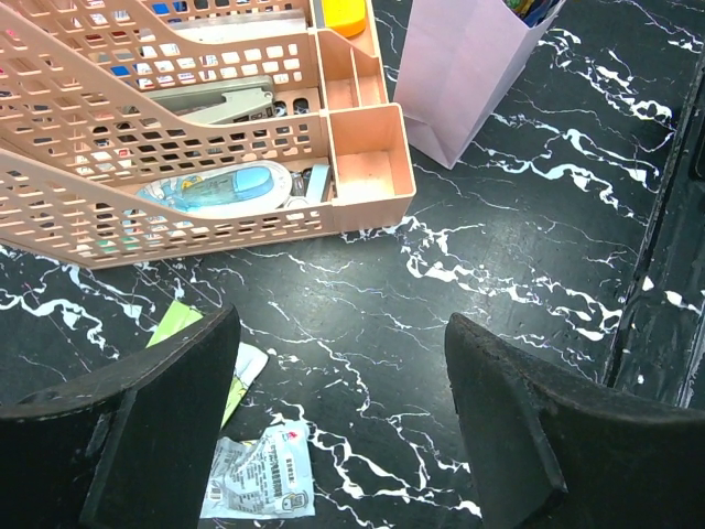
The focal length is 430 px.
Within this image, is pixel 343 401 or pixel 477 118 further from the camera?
pixel 343 401

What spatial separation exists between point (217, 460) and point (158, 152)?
10.84 inches

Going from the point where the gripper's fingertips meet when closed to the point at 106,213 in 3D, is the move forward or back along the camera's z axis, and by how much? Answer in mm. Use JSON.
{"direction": "forward", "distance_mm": 146}

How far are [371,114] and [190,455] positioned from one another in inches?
12.92

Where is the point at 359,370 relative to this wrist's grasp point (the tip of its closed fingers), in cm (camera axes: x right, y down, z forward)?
(1.6, 7.9, 26.2)

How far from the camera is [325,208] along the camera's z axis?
1.177 ft

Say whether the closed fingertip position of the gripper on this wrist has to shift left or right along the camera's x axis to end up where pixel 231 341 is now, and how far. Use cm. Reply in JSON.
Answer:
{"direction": "left", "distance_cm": 3.5}

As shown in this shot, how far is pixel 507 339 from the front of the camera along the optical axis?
417 mm

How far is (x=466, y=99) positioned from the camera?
33.7 centimetres

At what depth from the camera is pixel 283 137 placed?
0.388 meters

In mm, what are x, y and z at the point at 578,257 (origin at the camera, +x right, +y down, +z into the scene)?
(236, -10, 431)

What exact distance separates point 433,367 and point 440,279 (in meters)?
0.086

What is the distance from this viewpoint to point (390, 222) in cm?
42.0

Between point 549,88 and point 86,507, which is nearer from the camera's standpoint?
point 86,507

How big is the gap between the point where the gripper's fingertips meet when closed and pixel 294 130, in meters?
0.273

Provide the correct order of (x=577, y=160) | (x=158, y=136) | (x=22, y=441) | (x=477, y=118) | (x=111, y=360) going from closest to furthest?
(x=22, y=441), (x=477, y=118), (x=158, y=136), (x=111, y=360), (x=577, y=160)

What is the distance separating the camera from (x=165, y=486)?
0.298 ft

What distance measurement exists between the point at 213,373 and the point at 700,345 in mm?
485

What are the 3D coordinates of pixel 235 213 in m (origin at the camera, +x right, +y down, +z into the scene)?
(-0.101, -0.050, 0.399)

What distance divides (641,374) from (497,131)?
0.280 metres

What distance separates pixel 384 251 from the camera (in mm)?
432

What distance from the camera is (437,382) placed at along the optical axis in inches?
16.13

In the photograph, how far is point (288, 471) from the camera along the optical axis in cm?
37.6

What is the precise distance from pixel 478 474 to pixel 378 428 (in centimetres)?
30.8

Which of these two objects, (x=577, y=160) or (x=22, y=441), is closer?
(x=22, y=441)

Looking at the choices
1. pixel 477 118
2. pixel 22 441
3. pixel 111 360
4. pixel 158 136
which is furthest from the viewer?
pixel 111 360

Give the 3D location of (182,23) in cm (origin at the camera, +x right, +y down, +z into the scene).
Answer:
(-16.8, -25.3, 44.4)
